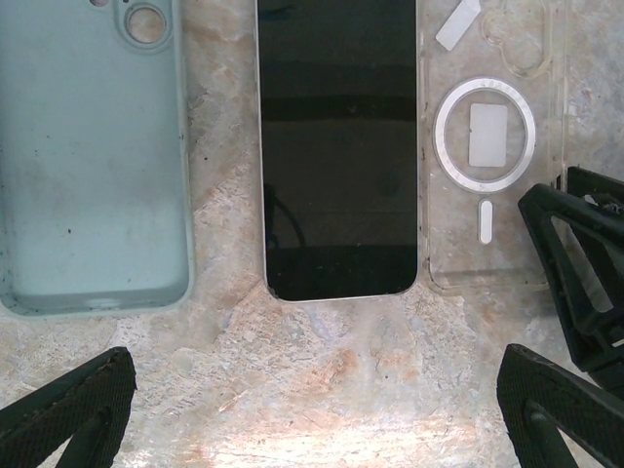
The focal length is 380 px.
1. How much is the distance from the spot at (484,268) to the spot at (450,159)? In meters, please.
From the spot at (484,268) to the spot at (450,159) it is 0.057 m.
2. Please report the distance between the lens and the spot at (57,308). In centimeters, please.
The spot at (57,308) appears at a camera distance of 15.5 cm.
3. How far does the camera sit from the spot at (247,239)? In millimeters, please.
Seen from the camera, the spot at (247,239) lies at a depth of 168 mm.
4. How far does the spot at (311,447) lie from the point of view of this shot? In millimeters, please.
The depth of the spot at (311,447) is 178 mm.
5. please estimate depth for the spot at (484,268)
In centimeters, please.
From the viewpoint of this photo, the spot at (484,268) is 19.0 cm away.
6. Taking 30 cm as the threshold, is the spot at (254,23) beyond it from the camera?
No
